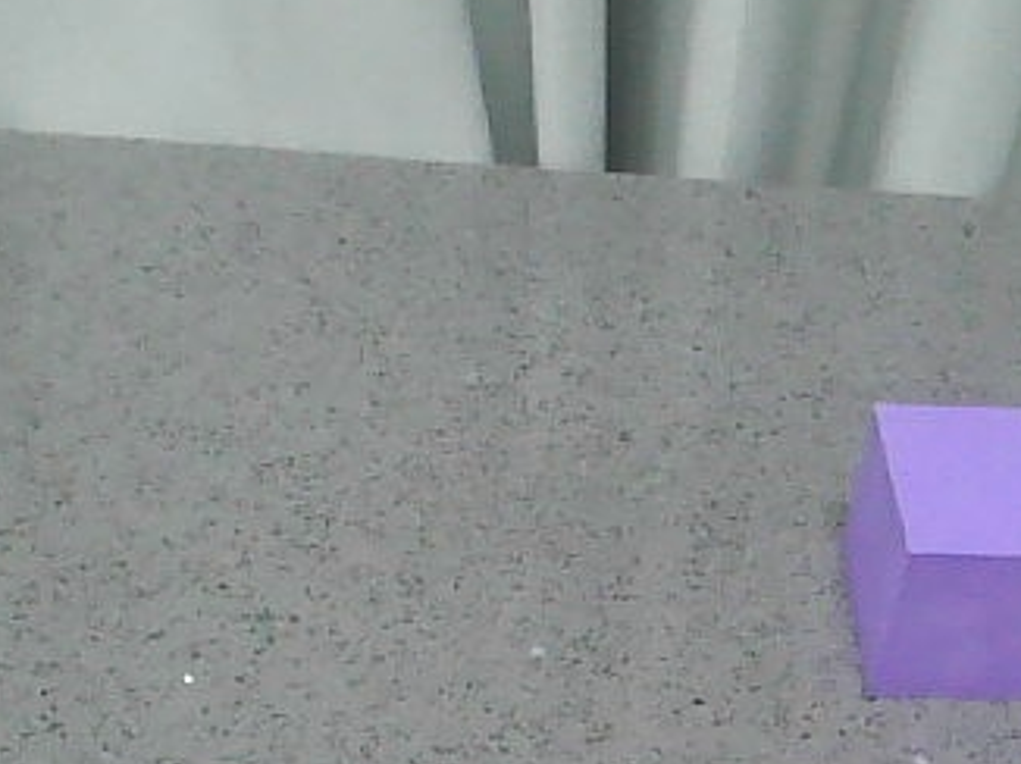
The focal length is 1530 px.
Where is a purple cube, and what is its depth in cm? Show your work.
Pixel: (984, 543)
Endpoints: (988, 408), (988, 696)
Size in the image = 696 − 408 = 288 px
Real size ≈ 8.3 cm
Distance = focal length × real size / size in the image = 1530 × 8.3 / 288 = 44.1 cm
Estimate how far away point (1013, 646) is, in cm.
43.0
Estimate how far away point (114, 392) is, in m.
0.501
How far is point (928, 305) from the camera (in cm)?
58.1
